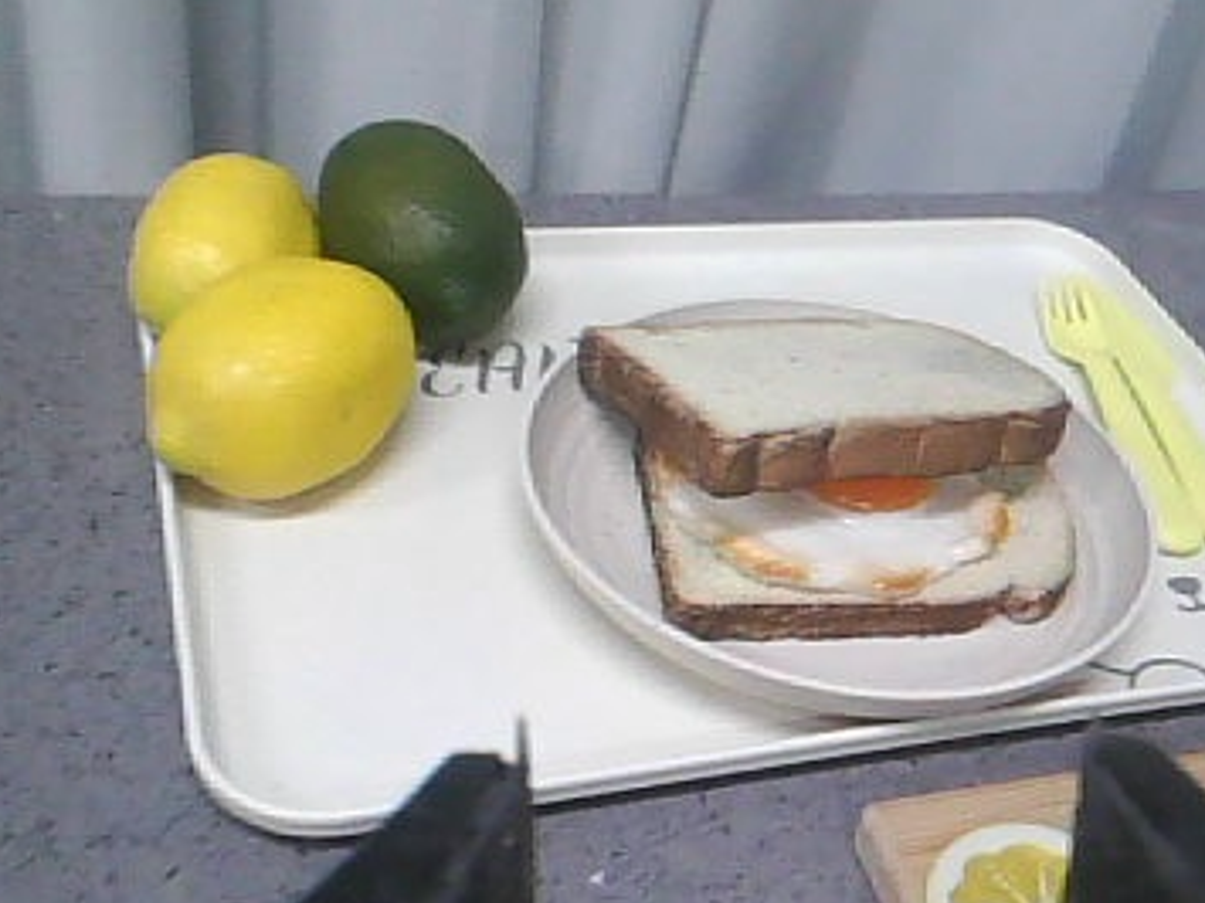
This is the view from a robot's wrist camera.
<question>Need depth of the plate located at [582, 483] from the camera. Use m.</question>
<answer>0.53 m</answer>
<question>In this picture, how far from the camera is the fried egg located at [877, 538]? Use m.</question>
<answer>0.49 m</answer>
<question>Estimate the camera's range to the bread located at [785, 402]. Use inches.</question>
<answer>19 in</answer>
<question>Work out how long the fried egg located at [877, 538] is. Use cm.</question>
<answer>10 cm</answer>
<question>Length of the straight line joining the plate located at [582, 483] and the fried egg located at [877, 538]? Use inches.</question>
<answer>4 in</answer>
